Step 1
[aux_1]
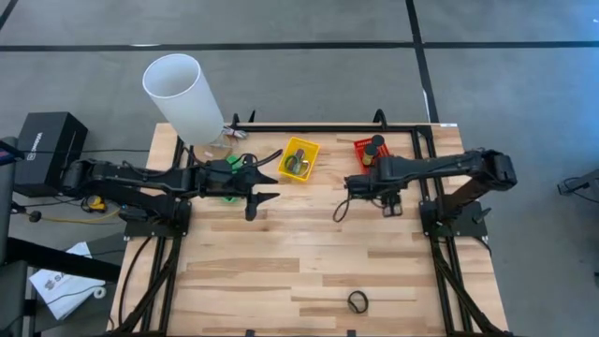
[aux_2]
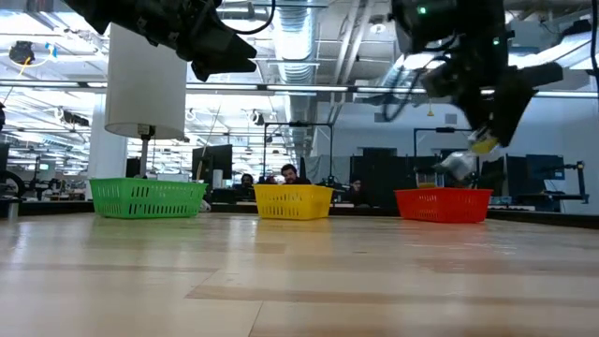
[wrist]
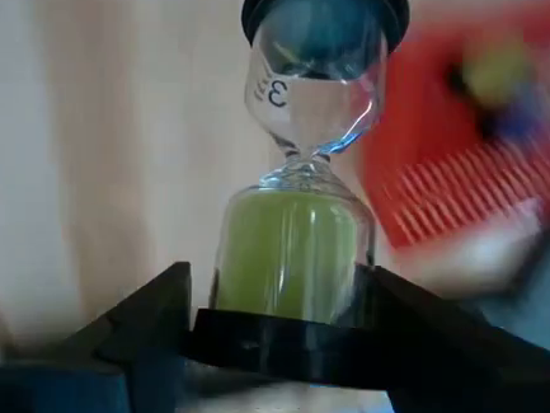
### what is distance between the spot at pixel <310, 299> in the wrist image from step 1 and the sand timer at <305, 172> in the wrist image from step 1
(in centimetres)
About 3.1 cm

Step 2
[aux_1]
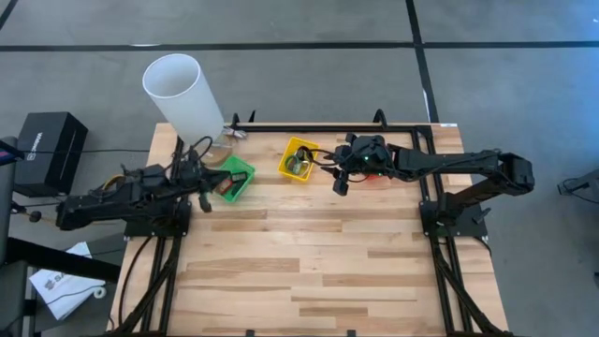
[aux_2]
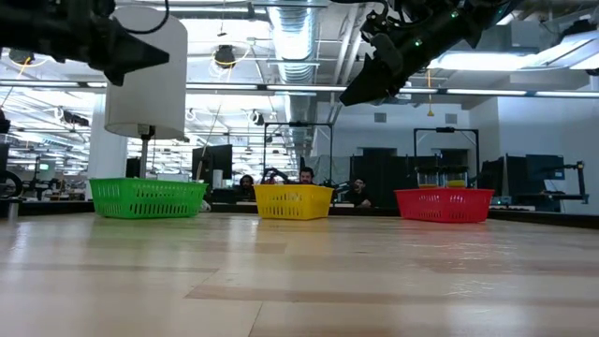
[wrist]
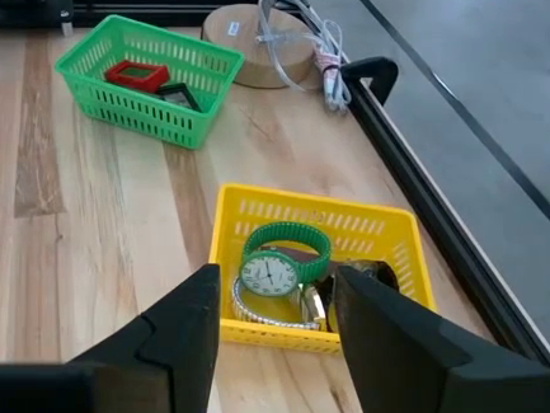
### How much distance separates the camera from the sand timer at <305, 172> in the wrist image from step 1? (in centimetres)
About 10.0 cm

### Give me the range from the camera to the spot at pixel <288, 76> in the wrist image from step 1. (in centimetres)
About 10.2 cm

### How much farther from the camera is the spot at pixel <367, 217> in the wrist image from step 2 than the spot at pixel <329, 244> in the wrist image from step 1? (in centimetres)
24.4 cm

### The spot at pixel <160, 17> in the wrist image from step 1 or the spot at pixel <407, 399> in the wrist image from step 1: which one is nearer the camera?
The spot at pixel <407, 399> in the wrist image from step 1

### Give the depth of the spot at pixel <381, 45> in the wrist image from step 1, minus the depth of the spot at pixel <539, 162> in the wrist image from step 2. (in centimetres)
-206.6 cm

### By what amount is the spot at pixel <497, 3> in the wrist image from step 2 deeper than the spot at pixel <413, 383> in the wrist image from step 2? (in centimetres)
About 326.6 cm

